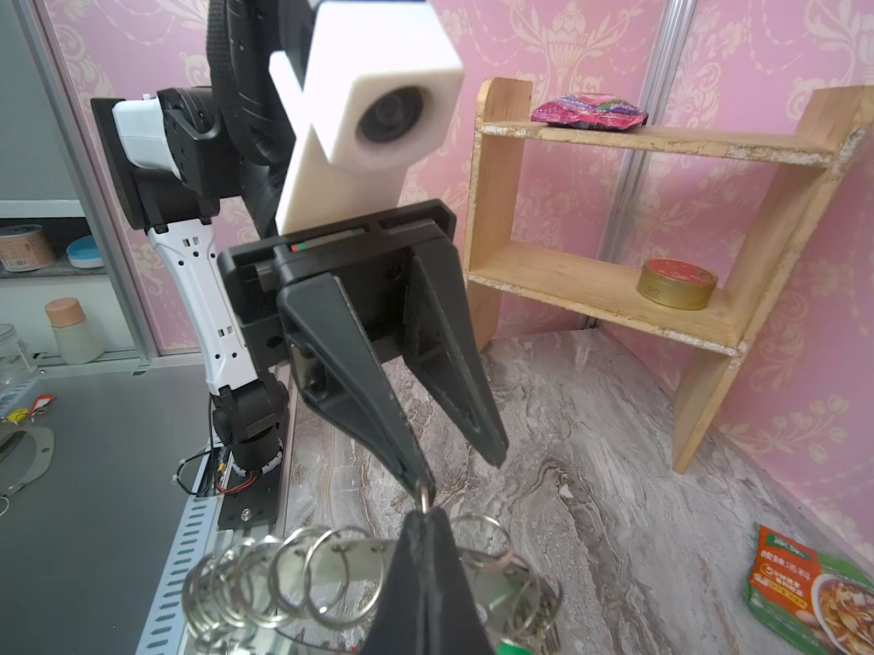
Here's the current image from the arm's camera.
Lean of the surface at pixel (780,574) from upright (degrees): 80 degrees
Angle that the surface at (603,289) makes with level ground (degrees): 0 degrees
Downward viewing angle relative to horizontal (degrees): 31 degrees
